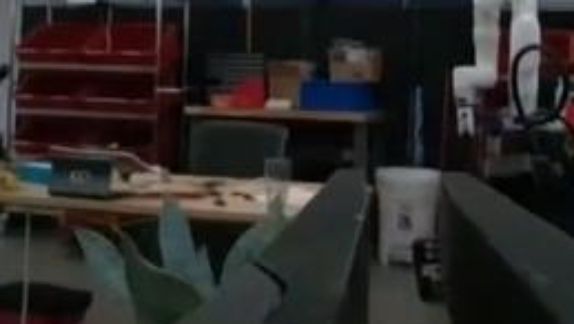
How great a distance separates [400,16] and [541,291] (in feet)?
17.21

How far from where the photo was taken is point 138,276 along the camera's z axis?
48.7 cm

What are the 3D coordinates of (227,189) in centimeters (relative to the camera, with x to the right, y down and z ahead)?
(-22.0, 9.8, 275.5)

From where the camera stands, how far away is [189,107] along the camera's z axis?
4979 millimetres

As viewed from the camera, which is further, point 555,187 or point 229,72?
point 229,72

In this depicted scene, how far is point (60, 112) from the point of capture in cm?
502.7

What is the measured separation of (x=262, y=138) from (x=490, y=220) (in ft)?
11.19

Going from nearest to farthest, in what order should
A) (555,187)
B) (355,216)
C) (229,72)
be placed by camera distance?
(355,216), (555,187), (229,72)

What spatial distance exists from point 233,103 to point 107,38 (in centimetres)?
112.3

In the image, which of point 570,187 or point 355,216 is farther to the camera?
point 570,187

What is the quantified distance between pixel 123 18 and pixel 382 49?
1.94 metres

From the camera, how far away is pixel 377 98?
494.9 centimetres

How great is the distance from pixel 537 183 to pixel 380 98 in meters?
4.43

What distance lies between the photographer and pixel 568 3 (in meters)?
5.14

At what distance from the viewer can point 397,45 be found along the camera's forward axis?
16.758ft

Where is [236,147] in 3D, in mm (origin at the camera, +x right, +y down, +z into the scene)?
(-241, -77, 3523)

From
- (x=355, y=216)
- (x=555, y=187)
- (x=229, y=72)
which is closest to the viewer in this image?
(x=355, y=216)

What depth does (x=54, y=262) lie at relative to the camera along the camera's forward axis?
13.209ft

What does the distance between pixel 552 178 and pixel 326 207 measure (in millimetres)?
569

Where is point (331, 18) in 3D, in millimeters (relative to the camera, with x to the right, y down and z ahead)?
(334, -1067, 5262)

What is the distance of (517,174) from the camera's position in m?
0.61

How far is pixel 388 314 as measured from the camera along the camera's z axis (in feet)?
12.57

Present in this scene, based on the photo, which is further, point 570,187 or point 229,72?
point 229,72
